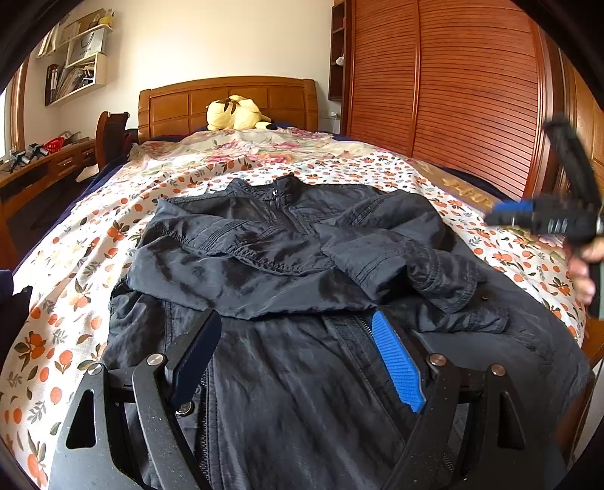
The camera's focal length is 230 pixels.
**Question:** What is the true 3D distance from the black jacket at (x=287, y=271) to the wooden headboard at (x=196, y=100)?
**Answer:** 65.0 inches.

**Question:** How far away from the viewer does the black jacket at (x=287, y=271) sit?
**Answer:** 10.0 inches.

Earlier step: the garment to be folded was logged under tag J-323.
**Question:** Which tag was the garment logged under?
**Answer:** Tag J-323

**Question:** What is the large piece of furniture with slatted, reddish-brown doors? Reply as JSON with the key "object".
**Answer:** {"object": "wardrobe"}

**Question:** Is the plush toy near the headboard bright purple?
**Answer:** No, it's pale yellow.

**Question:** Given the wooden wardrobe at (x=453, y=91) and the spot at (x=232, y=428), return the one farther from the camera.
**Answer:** The wooden wardrobe at (x=453, y=91).

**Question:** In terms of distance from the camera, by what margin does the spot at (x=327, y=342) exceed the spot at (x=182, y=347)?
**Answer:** 3.7 inches.

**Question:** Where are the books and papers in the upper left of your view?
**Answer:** They are on the shelves mounted on the wall.

